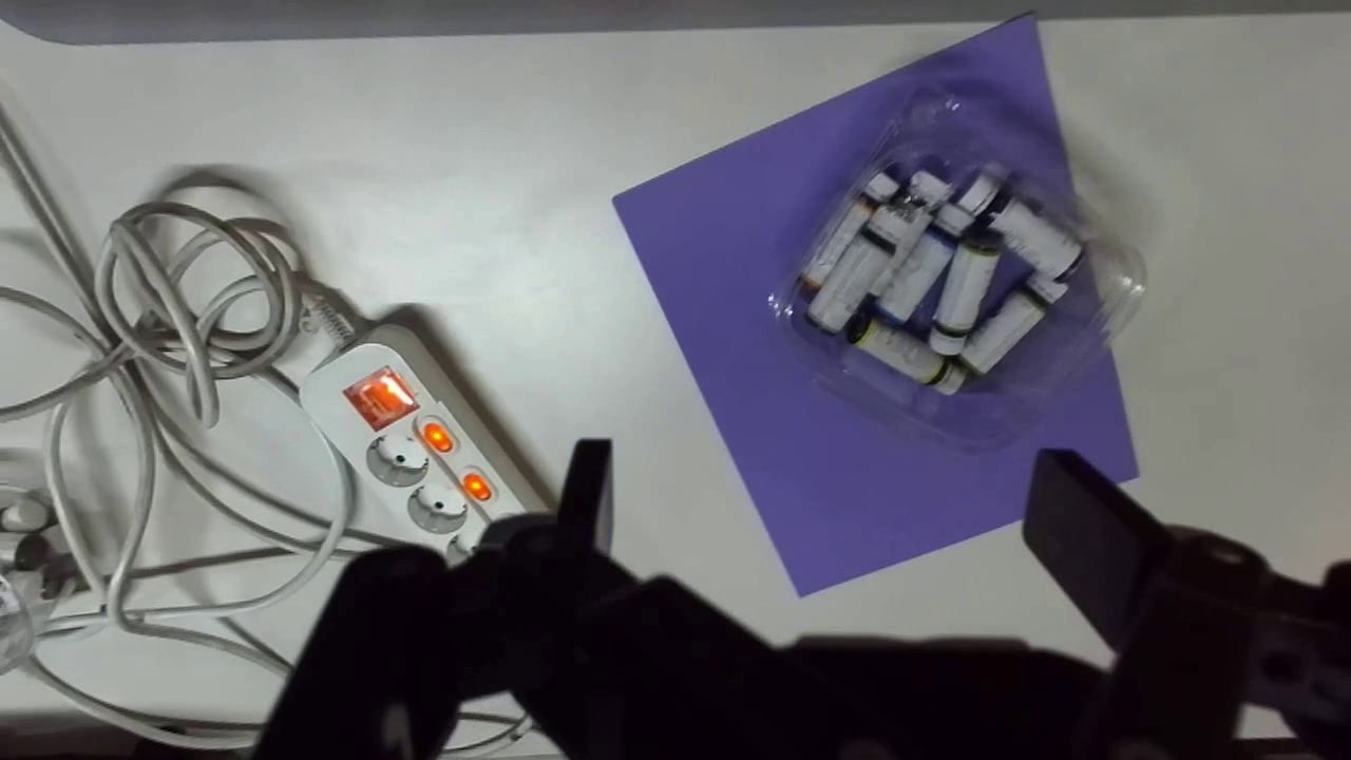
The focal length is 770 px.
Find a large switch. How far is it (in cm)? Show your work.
Location: (380, 398)
Endpoints: (358, 413), (406, 384)
Size in the image = √((406 - 358)² + (413 - 384)²) = 56 px
Real size ≈ 3.6 cm
Distance from the camera = focal length × real size / size in the image = 770 × 3.6 / 56 = 49.5 cm
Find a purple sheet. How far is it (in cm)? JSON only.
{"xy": [728, 348], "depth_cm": 50.6}
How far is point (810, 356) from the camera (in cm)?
50.5
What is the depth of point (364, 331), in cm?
49.7
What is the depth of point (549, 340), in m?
0.502
